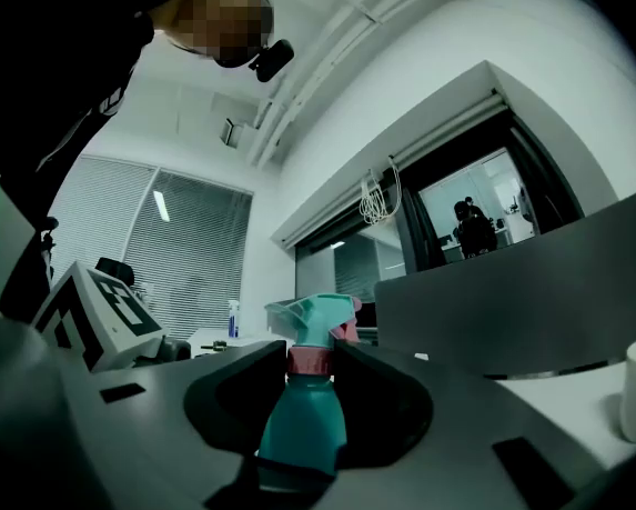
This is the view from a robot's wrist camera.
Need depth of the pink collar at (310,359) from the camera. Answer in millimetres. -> 90
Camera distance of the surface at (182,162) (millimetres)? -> 1444
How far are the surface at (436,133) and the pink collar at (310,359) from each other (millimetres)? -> 1055
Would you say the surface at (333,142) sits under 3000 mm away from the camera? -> Yes
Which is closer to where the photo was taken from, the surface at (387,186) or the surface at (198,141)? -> surface at (387,186)
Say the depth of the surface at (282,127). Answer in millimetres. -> 1526
